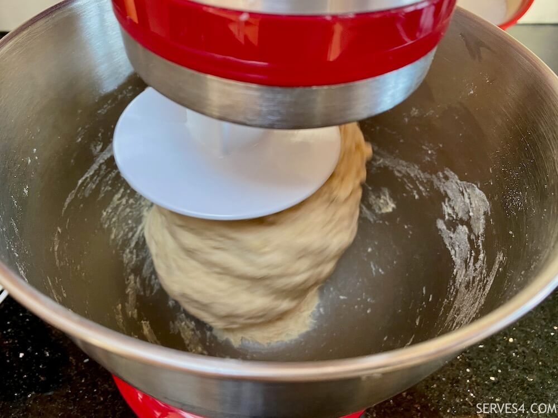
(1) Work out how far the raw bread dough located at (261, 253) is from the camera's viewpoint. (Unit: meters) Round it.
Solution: Its depth is about 0.37 m.
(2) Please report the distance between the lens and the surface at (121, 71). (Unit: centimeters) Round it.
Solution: Close to 42 cm.
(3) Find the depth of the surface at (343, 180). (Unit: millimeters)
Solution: The surface at (343, 180) sits about 391 mm away.
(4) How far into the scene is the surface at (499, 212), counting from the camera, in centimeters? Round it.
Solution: Roughly 38 cm.
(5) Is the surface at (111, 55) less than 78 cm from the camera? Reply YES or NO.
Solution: YES
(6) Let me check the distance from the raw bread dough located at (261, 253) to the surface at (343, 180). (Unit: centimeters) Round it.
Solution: Approximately 6 cm.
